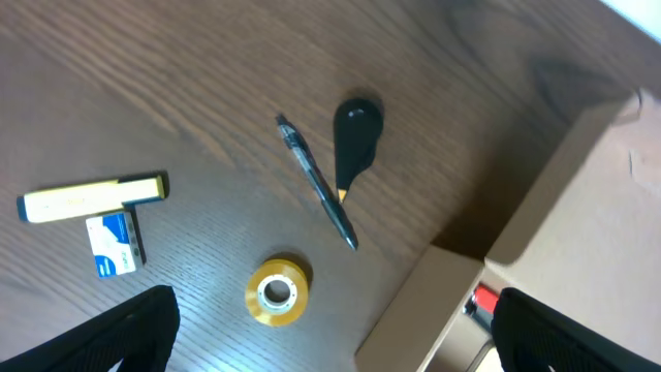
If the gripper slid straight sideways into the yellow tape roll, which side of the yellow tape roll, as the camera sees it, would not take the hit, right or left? left
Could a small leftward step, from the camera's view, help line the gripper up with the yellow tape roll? yes
